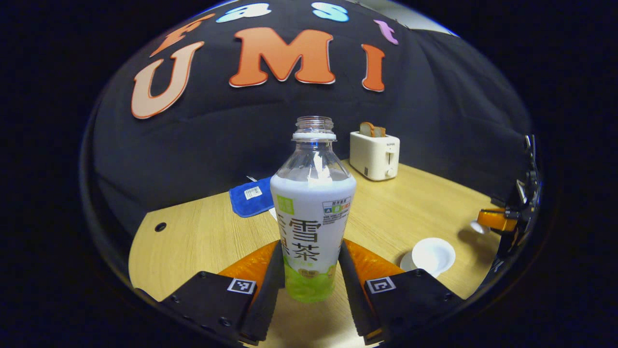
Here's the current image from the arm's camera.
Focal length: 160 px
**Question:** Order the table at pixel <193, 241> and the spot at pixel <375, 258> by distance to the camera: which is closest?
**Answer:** The spot at pixel <375, 258> is in front.

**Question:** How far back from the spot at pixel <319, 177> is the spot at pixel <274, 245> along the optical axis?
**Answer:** Estimated 0.040 m.

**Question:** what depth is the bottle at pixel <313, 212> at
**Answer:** Looks like 0.086 m.

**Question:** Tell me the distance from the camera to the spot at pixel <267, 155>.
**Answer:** Depth: 0.518 m.

